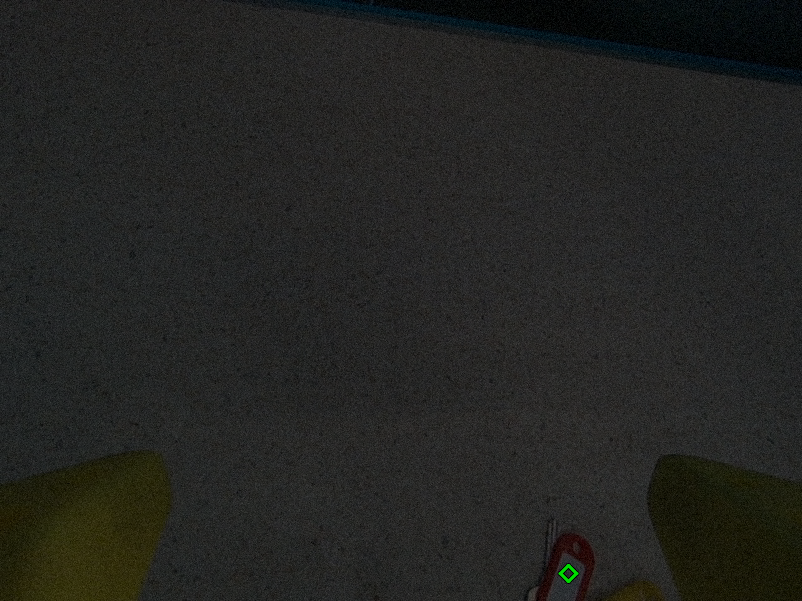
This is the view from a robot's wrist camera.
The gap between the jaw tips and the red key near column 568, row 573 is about 0.203 meters.
